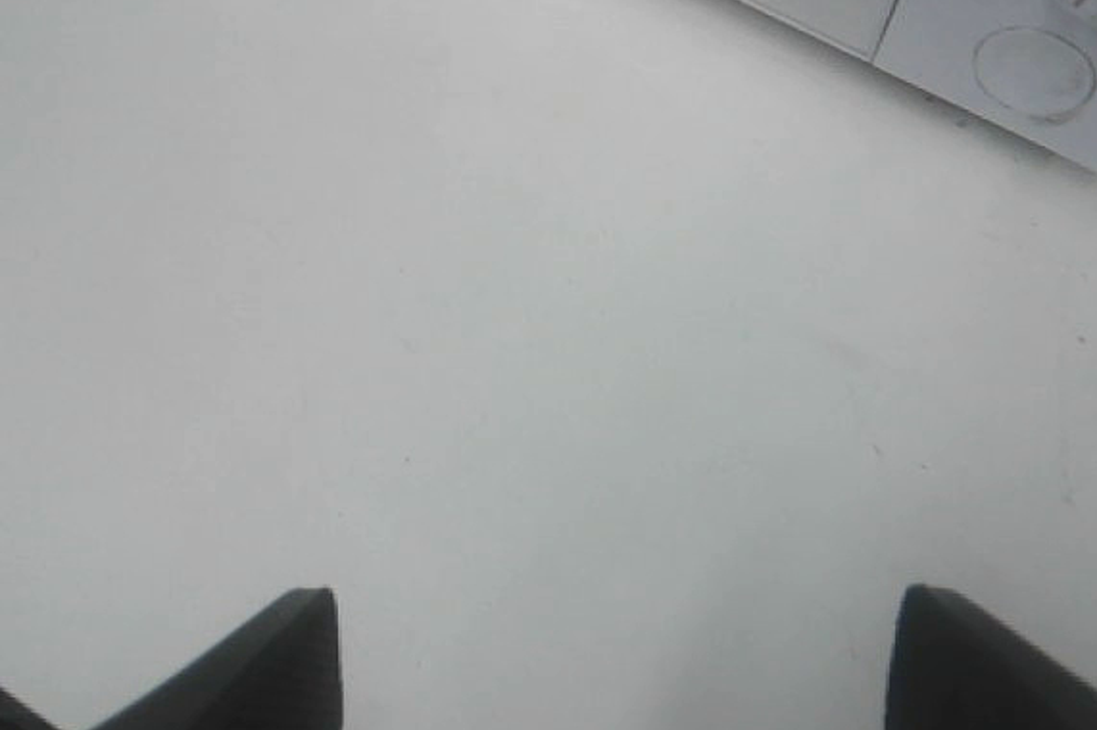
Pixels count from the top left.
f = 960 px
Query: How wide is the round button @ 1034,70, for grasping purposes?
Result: It's about 36 millimetres across.
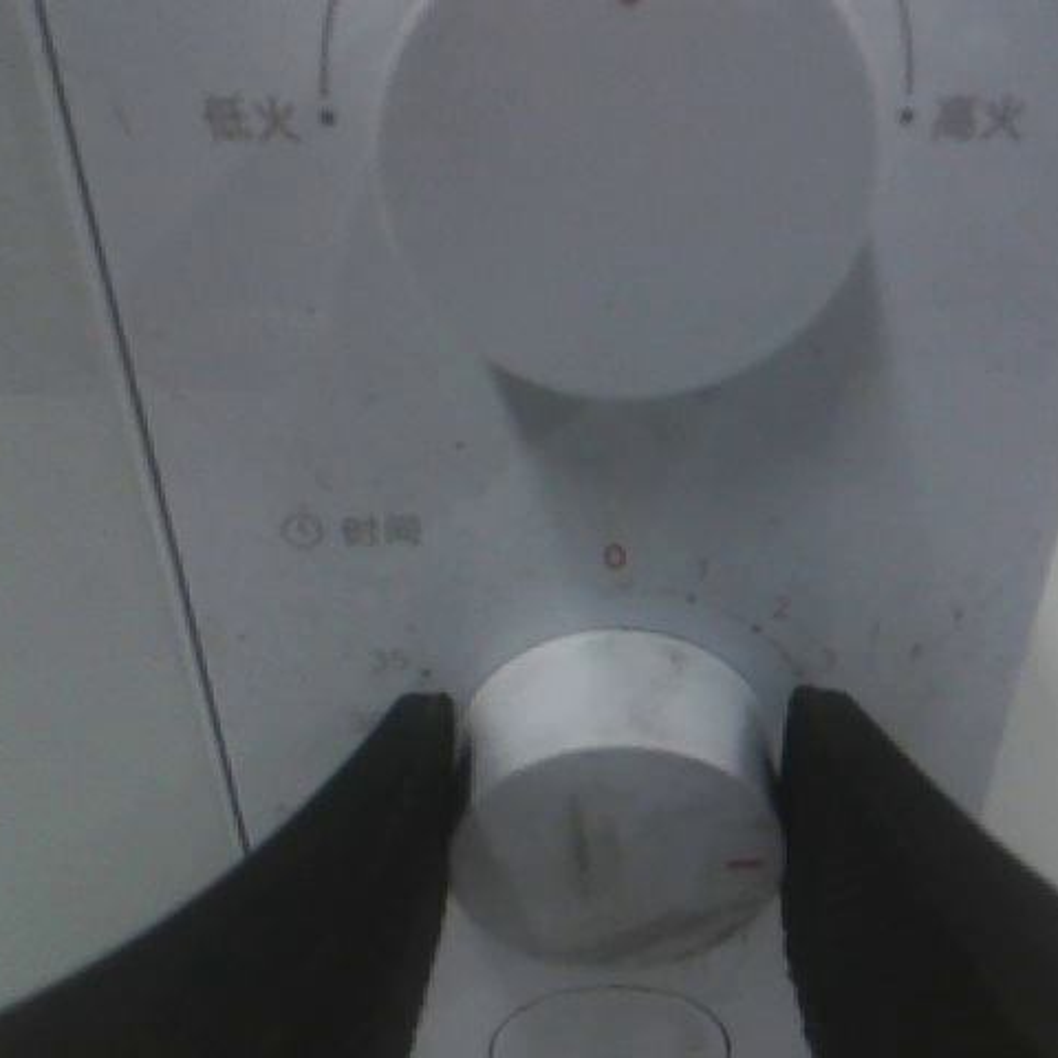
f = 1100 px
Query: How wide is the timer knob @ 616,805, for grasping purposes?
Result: It's about 31 millimetres across.
